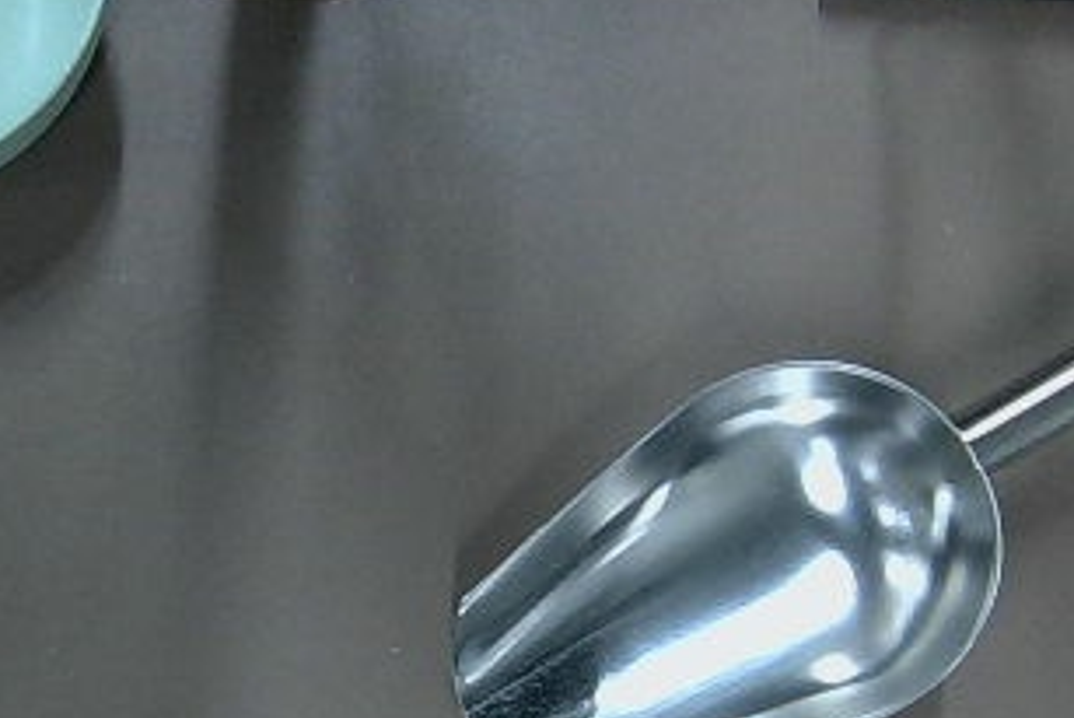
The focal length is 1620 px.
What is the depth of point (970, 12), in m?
0.482
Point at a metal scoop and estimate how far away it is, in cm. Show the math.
Position in the image: (732, 593)
Endpoints: (828, 363), (952, 671)
Span in the image = sqrt((952 - 828)^2 + (671 - 363)^2) = 332 px
Physical span ≈ 8.7 cm
Distance from the camera = focal length * physical span / span in the image = 1620 * 8.7 / 332 = 42.5 cm
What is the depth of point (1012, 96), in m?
0.478
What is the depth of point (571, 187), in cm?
47.9
